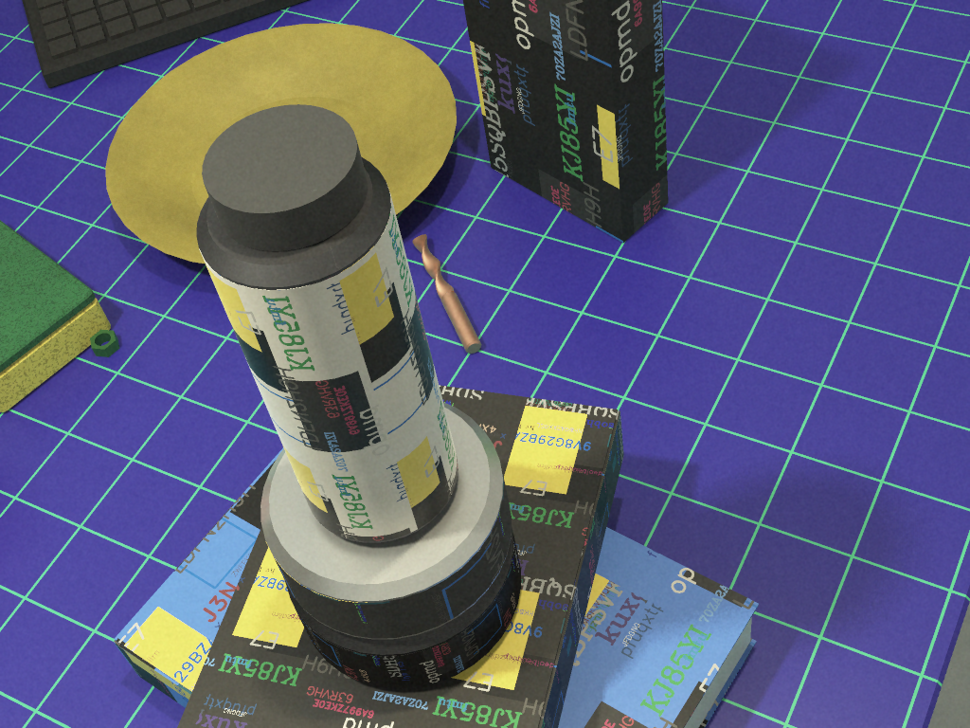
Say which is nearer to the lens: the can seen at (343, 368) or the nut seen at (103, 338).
the can
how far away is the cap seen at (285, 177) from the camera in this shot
13.3in
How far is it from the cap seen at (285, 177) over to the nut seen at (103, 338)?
15.5in
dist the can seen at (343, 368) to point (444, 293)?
12.6in
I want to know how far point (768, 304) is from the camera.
26.0in
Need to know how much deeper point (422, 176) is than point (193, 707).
9.0in
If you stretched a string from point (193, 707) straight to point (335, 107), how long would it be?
16.2in
